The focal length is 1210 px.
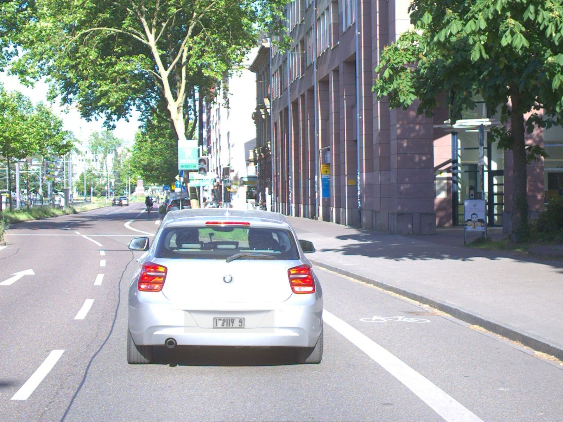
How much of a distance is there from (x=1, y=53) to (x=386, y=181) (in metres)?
15.0

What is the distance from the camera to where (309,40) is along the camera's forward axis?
242 feet

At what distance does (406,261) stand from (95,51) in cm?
3933

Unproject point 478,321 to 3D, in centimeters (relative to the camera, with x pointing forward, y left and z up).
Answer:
(1504, -245, -137)

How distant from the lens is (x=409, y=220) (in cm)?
4092

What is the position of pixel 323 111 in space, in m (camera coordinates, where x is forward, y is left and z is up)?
(68.85, -2.38, 5.65)

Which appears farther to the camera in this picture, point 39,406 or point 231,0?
point 231,0

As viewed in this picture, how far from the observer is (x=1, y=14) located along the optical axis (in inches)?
1685

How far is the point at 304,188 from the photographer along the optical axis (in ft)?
258

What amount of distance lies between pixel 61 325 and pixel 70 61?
48.3 meters

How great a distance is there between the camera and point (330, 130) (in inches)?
2492

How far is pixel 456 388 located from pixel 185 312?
2.31m

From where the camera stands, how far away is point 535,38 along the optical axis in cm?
1902

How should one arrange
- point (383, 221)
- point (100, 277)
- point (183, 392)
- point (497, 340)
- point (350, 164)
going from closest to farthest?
point (183, 392) → point (497, 340) → point (100, 277) → point (383, 221) → point (350, 164)

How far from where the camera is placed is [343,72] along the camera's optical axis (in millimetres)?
57607

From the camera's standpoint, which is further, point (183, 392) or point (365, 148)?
point (365, 148)

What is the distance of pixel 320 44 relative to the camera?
69088 mm

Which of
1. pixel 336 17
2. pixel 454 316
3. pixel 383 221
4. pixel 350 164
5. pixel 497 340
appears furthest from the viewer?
pixel 336 17

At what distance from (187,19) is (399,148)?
28044 millimetres

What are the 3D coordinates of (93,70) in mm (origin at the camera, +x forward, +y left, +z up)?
(62910, 9812, 7301)

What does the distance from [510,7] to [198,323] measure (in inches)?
415

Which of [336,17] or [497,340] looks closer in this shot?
[497,340]

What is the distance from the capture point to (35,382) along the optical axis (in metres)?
10.0
